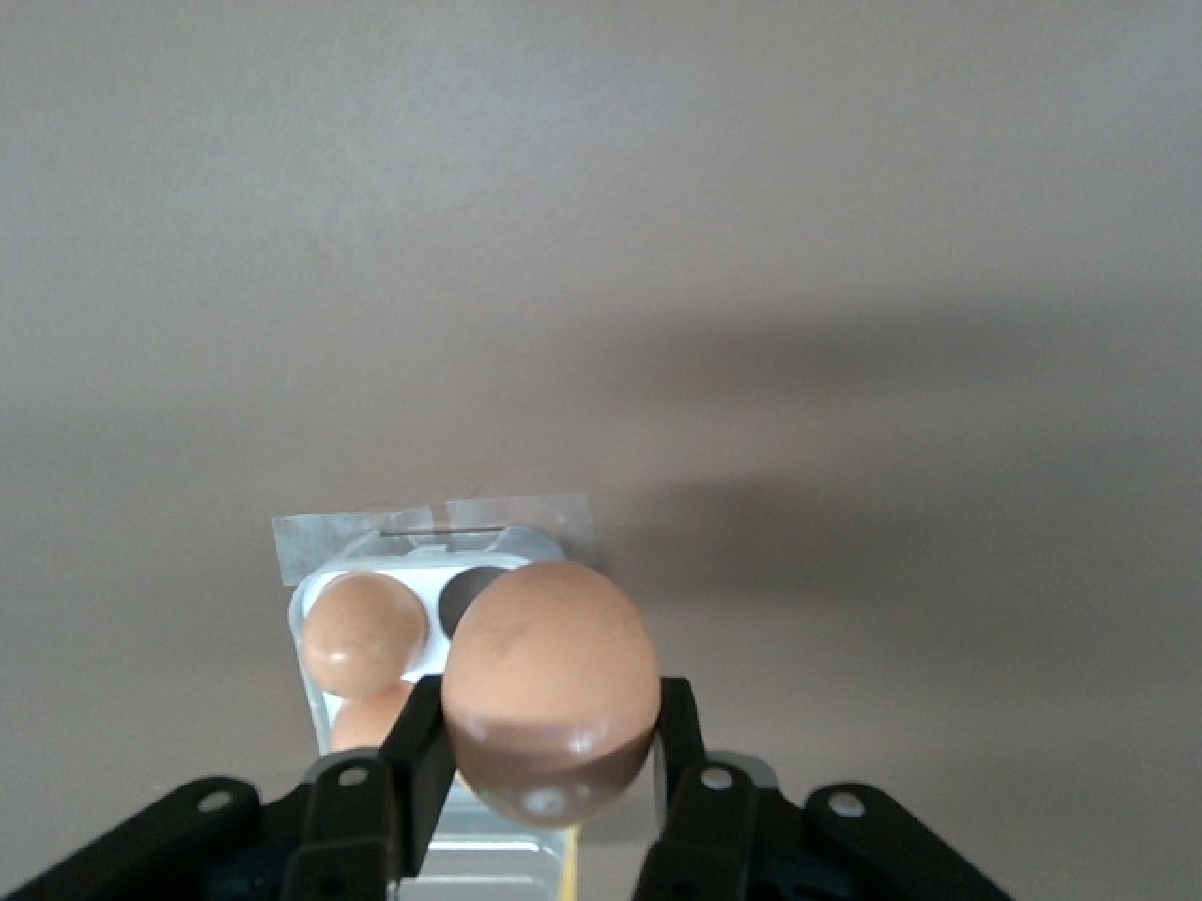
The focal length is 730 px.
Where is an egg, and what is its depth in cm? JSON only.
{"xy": [553, 665], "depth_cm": 13.8}
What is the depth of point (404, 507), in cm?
29.1
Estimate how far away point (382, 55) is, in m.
0.24
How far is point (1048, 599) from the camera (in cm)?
28.0
